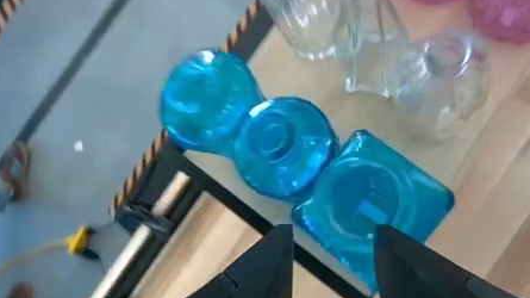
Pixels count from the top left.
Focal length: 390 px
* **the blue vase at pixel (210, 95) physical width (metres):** 0.057
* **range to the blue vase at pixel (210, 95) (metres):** 0.238
